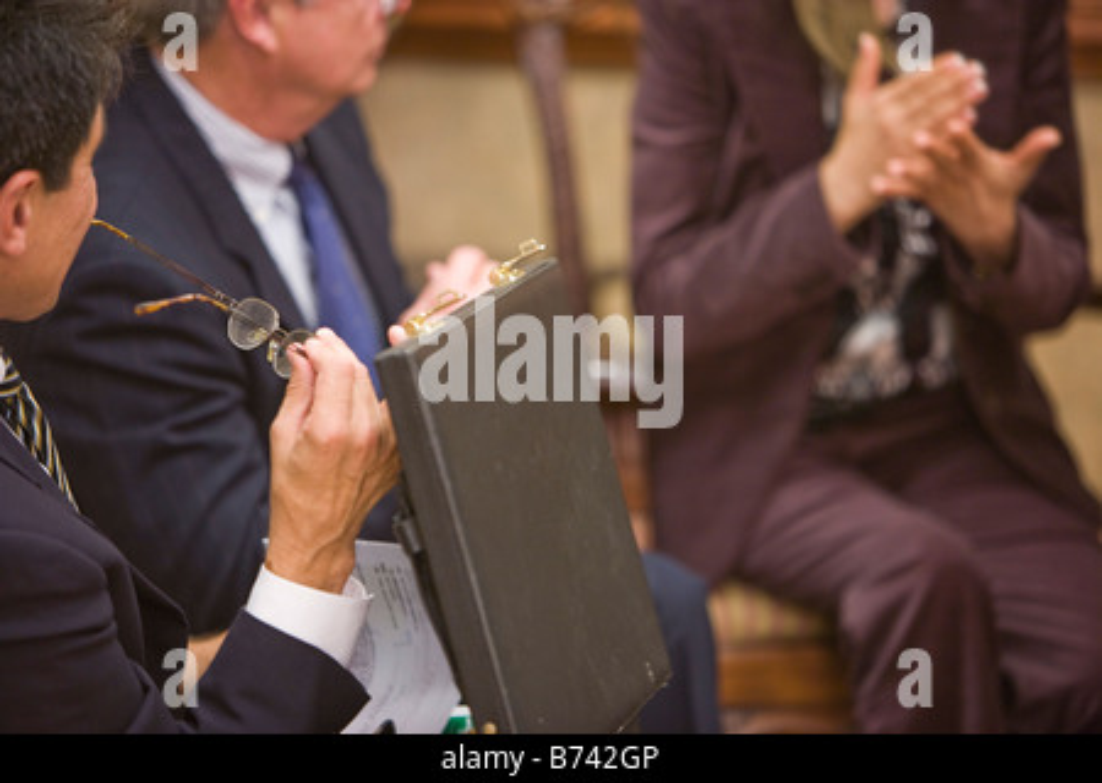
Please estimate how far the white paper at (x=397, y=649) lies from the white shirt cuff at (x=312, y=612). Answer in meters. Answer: Estimated: 0.13 metres.
